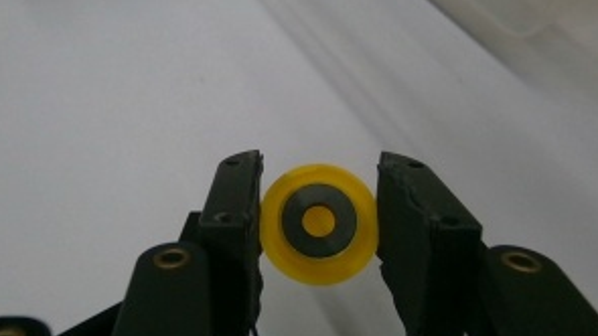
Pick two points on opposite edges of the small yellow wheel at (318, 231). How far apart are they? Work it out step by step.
Actual size: about 2.3 cm
Edges: (318, 164), (318, 284)
Size in the image = 284 - 164 = 120 px
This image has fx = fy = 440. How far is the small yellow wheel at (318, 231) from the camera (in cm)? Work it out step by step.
Distance = focal length * actual size / size in the image = 440 * 2.3 / 120 = 8.4 cm
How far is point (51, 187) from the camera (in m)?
0.169
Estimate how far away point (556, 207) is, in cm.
14.6
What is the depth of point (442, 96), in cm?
17.1
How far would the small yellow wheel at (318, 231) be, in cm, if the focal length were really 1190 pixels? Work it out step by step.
Distance = focal length * actual size / size in the image = 1190 * 2.3 / 120 = 22.8 cm
